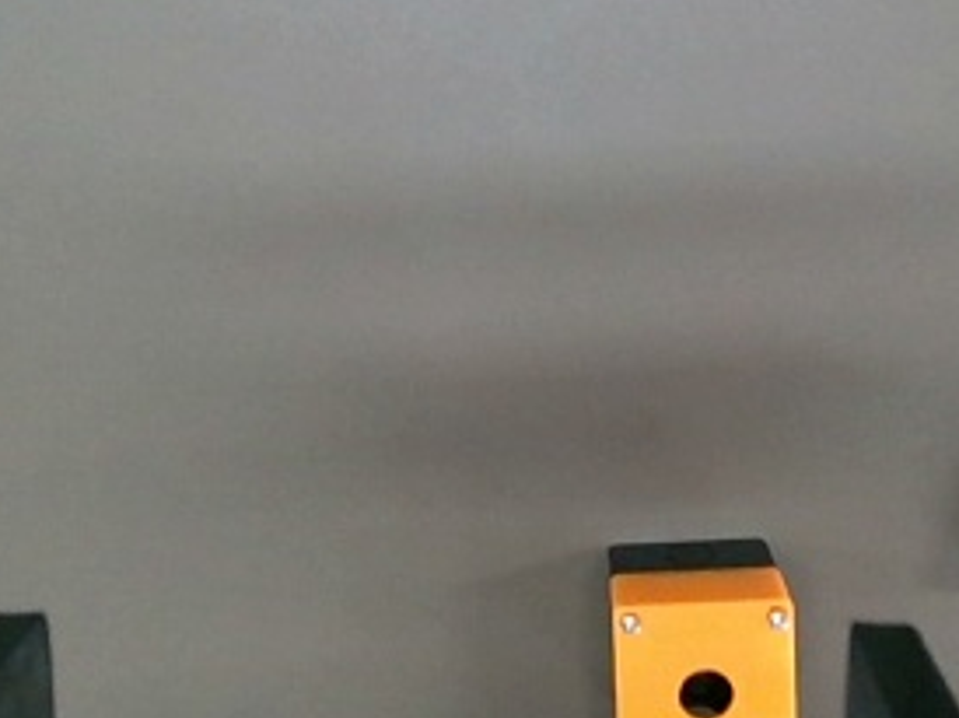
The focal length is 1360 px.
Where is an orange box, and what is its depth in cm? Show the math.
Position in the image: (701, 611)
Endpoints: (616, 668), (797, 659)
Size in the image = √((797 − 616)² + (668 − 659)²) = 181 px
Real size ≈ 7.3 cm
Distance from the camera = focal length × real size / size in the image = 1360 × 7.3 / 181 = 54.9 cm
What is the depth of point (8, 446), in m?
0.593
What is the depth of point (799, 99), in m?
0.575
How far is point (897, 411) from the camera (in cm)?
59.2
